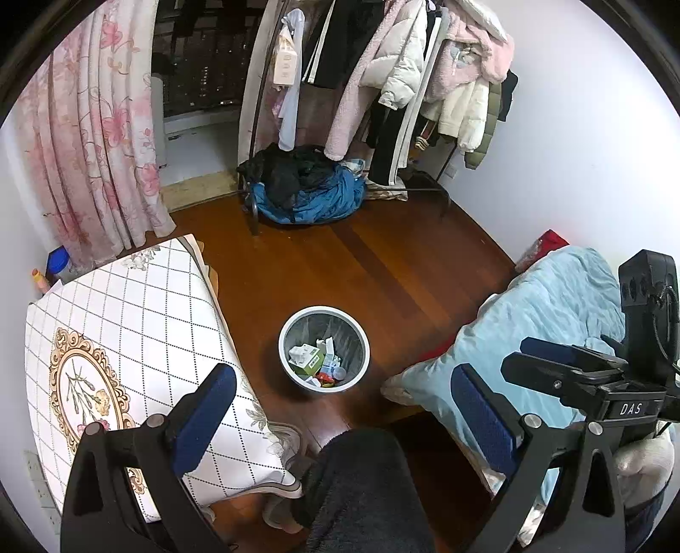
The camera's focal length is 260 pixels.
| the spot at [423, 446] camera range (millimeters) | 818 |
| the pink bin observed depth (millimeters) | Pink bin not visible |
| distance camera to the bin (millimeters) | 826 |
